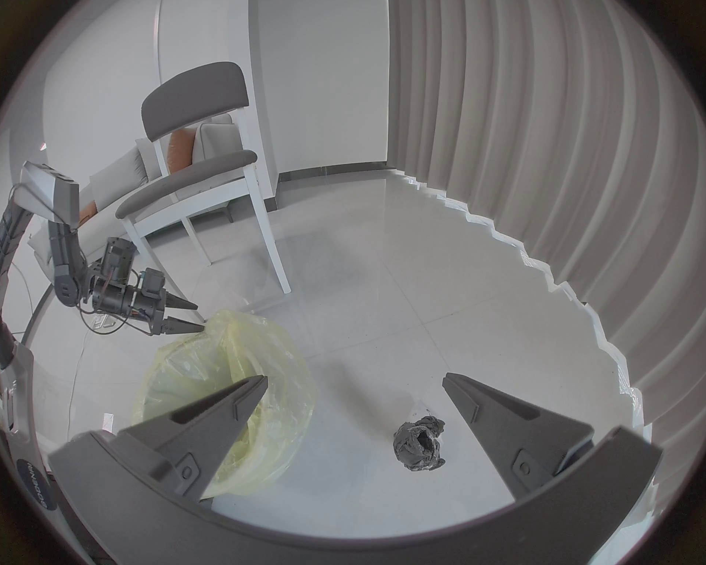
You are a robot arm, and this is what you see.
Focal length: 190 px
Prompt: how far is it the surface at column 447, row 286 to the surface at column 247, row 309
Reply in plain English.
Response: My estimate is 704 mm.

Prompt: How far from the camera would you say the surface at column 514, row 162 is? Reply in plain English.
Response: Around 656 mm.

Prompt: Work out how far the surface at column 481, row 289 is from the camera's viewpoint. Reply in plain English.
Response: I'd say 628 mm.

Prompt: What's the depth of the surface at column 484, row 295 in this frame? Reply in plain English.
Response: Depth: 605 mm.

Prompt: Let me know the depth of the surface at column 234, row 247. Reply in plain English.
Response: The surface at column 234, row 247 sits about 884 mm away.

